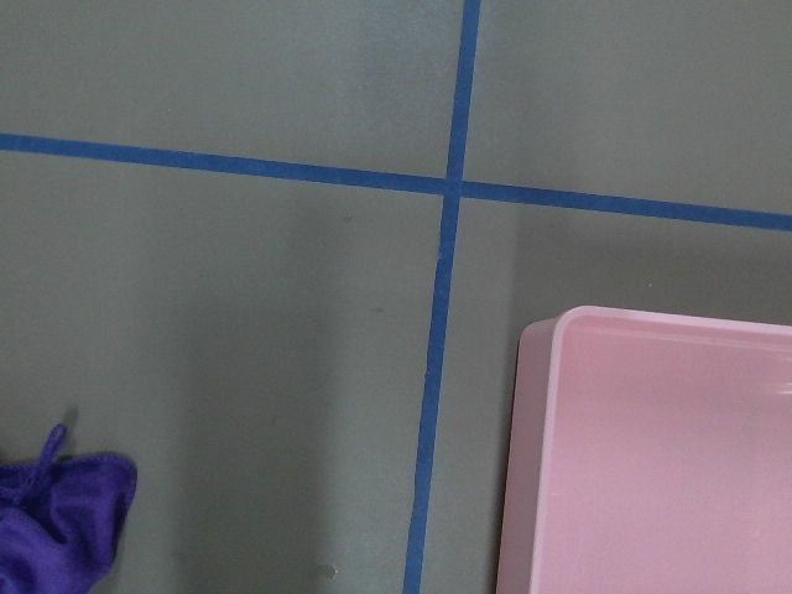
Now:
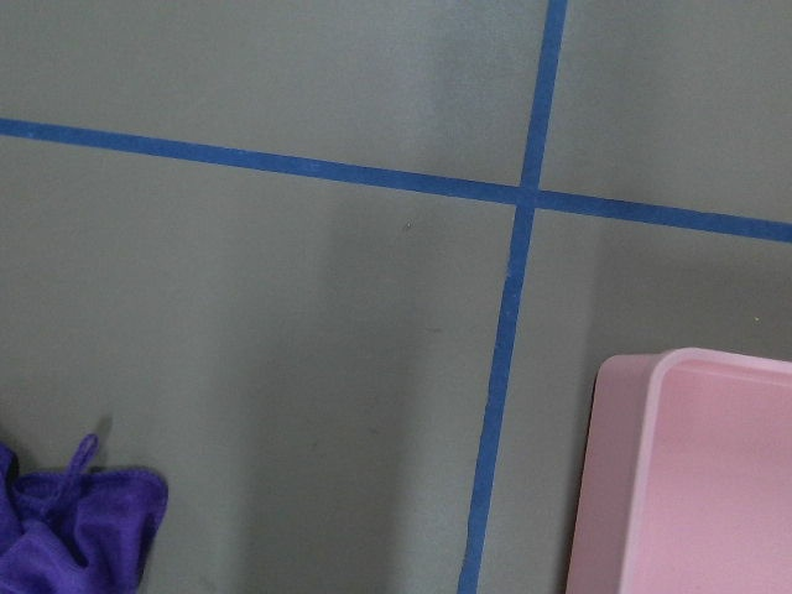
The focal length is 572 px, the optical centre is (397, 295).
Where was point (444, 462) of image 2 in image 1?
[391, 426]
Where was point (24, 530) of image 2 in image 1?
[2, 516]
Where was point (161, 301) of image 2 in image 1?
[120, 296]
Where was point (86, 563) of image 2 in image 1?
[64, 541]
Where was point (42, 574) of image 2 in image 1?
[22, 555]
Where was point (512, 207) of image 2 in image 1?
[440, 197]
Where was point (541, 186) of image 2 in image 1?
[464, 177]
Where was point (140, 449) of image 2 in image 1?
[108, 436]
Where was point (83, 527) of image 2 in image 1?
[59, 509]
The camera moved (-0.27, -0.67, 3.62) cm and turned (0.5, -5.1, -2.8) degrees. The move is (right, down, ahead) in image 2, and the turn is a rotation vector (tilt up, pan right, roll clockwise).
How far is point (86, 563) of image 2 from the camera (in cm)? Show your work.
In image 1: (64, 541)
Lens distortion: small
With the camera's turn undone = (64, 541) rotated by (-0.5, 5.1, 2.8) degrees = (117, 521)
Disparity in y = 521 - 563 = -42 px
Pixels from centre = 521 - 295 = 226 px
Depth = (focal length · move down - pixels from centre · move ahead) / disparity = (572 · (-0.67) - 226 · 3.62) / (-42) = (-383.24 - 818.12) / (-42) = -1201.36 / (-42) = 28.6 cm
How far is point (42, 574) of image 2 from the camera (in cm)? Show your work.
In image 1: (22, 555)
Lens distortion: small
With the camera's turn undone = (22, 555) rotated by (-0.5, 5.1, 2.8) degrees = (78, 531)
Disparity in y = 531 - 574 = -43 px
Pixels from centre = 531 - 295 = 236 px
Depth = (focal length · move down - pixels from centre · move ahead) / disparity = (572 · (-0.67) - 236 · 3.62) / (-43) = (-383.24 - 854.32) / (-43) = -1237.56 / (-43) = 28.8 cm
